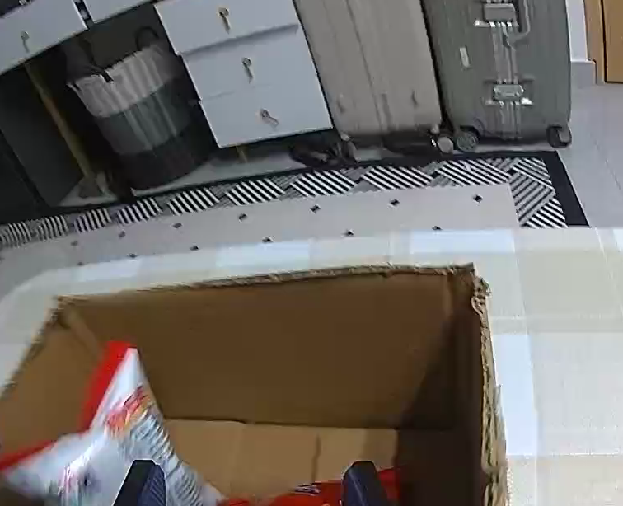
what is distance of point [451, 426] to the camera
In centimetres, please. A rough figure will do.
Estimated at 25 cm.
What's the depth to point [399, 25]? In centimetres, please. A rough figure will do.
About 147 cm.
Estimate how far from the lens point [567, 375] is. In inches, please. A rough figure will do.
About 10 in from the camera.
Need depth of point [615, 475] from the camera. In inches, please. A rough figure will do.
8 in or so.
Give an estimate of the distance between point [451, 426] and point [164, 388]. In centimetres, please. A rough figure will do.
It's about 16 cm.
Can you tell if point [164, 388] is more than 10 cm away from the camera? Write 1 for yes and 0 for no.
1
